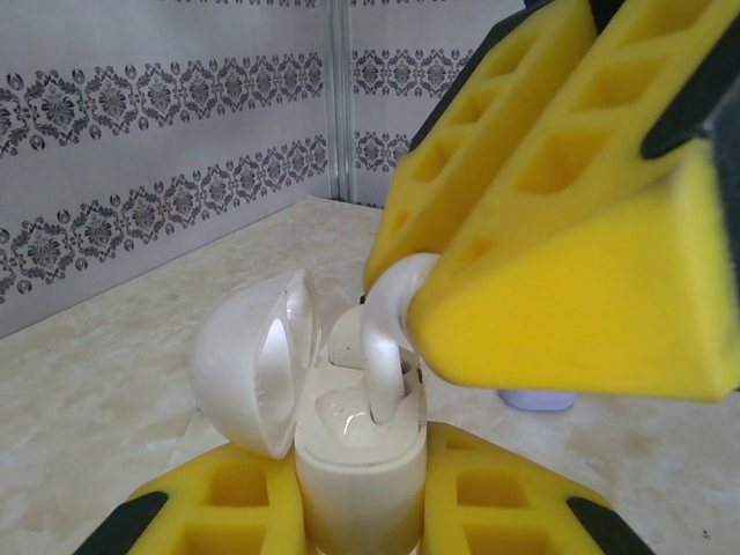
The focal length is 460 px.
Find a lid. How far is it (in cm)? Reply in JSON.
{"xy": [254, 359], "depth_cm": 6.5}
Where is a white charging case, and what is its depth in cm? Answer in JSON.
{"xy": [353, 463], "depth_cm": 6.2}
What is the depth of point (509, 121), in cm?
7.6
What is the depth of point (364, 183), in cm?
86.8
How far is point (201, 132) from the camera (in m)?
0.604
